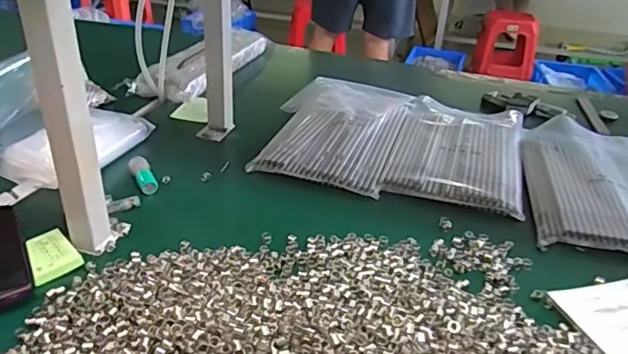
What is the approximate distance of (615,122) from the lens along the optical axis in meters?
1.03

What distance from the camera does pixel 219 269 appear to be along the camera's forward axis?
1.808 feet

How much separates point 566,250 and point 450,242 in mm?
144

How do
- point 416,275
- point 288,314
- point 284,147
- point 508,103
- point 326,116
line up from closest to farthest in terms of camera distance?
point 288,314, point 416,275, point 284,147, point 326,116, point 508,103

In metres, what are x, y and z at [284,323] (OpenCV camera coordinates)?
(-0.026, 0.128, 0.474)

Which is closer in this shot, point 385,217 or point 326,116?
point 385,217

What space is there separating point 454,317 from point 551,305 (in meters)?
0.12

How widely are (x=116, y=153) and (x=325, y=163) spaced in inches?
11.57

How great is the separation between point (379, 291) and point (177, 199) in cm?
29.7

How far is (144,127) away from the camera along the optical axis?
2.682 feet

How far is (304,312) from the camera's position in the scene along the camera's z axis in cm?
49.8

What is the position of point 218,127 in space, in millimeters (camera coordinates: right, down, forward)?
(-150, -78, 860)

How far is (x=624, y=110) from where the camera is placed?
106.0 cm

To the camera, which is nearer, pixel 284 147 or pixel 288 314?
pixel 288 314

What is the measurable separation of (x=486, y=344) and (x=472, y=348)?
0.02 meters

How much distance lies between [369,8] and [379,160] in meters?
2.02

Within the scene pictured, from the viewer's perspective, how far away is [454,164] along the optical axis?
779 millimetres

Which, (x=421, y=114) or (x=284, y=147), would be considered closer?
(x=284, y=147)

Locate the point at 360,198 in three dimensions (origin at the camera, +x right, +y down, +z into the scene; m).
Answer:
(0.061, 0.029, 0.715)

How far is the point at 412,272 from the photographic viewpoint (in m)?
0.58

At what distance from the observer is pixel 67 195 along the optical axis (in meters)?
0.56

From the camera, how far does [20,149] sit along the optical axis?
696 millimetres

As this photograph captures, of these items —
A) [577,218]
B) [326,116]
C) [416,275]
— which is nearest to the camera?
[416,275]
